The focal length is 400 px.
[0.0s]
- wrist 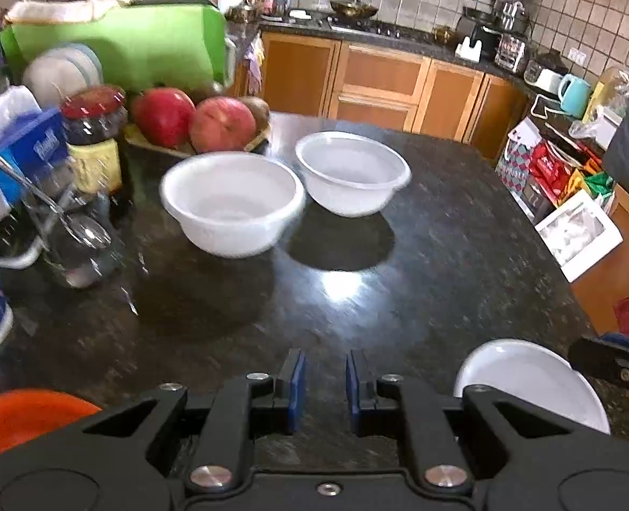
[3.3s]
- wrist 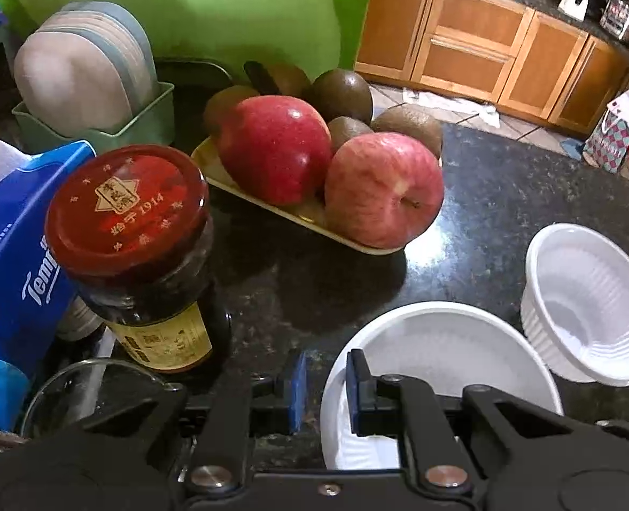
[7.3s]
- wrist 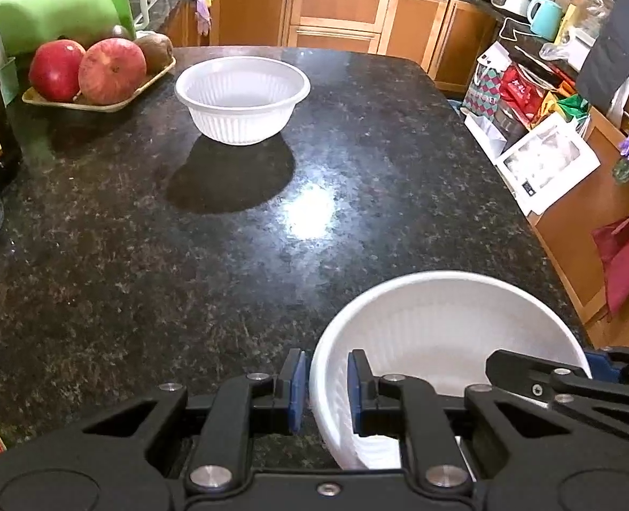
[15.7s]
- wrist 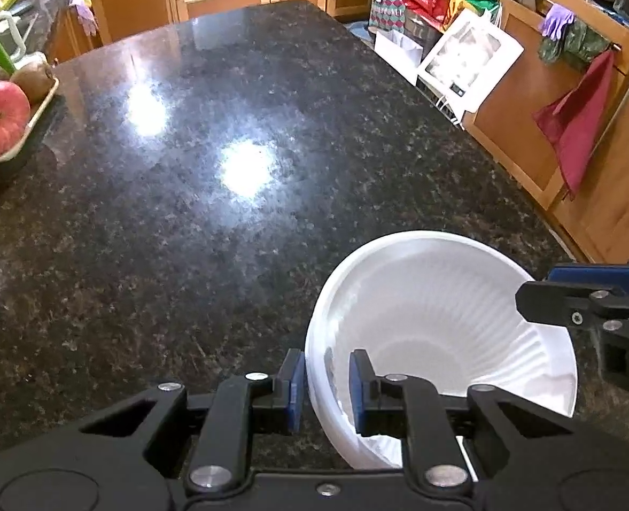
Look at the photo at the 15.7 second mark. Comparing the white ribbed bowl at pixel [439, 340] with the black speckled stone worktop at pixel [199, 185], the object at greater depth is the black speckled stone worktop.
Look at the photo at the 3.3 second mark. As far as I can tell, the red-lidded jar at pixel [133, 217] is 131 millimetres from the camera.
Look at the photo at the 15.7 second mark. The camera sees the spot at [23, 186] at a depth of 309 millimetres.
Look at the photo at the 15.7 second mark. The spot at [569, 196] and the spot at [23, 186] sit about 1675 millimetres from each other.
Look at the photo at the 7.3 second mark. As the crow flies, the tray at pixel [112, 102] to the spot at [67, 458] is 423 millimetres.
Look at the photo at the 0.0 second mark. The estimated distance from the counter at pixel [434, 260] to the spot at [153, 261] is 287 millimetres.
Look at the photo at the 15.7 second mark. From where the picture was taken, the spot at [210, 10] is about 2098 millimetres away.
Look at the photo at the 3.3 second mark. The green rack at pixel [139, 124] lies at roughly 295 millimetres from the camera.
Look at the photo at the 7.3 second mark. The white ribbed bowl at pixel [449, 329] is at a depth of 199 millimetres.
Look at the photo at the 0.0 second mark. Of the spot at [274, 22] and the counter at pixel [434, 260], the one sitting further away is the spot at [274, 22].
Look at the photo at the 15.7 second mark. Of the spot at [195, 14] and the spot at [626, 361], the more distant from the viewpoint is the spot at [195, 14].
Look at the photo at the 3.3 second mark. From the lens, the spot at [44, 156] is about 188 millimetres away.
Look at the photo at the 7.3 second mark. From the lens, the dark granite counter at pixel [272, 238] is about 309 millimetres away.
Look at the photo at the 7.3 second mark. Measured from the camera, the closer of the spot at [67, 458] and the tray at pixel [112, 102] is the spot at [67, 458].
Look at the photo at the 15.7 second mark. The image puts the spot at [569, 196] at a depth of 1354 millimetres.
